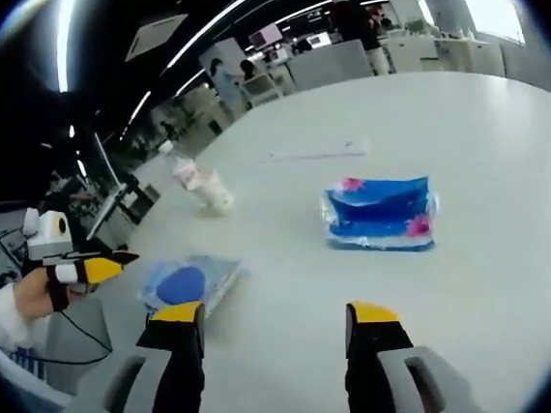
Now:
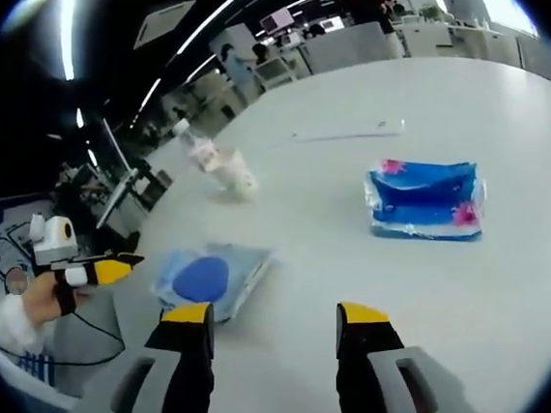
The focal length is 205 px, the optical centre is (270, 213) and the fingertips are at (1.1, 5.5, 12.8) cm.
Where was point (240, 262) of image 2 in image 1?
[215, 272]
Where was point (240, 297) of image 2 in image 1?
[211, 302]
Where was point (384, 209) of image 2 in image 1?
[341, 224]
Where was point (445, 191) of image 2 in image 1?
[400, 206]
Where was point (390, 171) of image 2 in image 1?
[350, 189]
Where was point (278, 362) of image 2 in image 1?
[255, 365]
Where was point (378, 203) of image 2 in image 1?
[335, 219]
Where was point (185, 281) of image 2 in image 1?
[167, 289]
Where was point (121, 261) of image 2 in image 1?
[112, 260]
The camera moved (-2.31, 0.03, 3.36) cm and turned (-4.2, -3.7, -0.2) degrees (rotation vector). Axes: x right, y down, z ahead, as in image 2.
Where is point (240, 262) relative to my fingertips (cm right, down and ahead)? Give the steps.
Same point in image 1: (215, 272)
Lens distortion: too large to triangulate
Estimated depth ≈ 25.3 cm
Right of the camera ≈ -3.8 cm
Down from the camera ≈ 6.2 cm
Offset = (right, down, depth) - fingertips = (-3.8, 6.2, 25.3) - (1.1, 5.5, 12.8) = (-4.9, 0.7, 12.5) cm
If I closed now, would that point be between the fingertips? no
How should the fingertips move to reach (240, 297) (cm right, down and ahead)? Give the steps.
Same point in image 1: (211, 302)
Lens distortion: too large to triangulate
Estimated depth ≈ 19.1 cm
Right of the camera ≈ -3.0 cm
Down from the camera ≈ 8.4 cm
Offset = (right, down, depth) - fingertips = (-3.0, 8.4, 19.1) - (1.1, 5.5, 12.8) = (-4.1, 2.9, 6.3) cm
If I closed now, would that point be between the fingertips? no
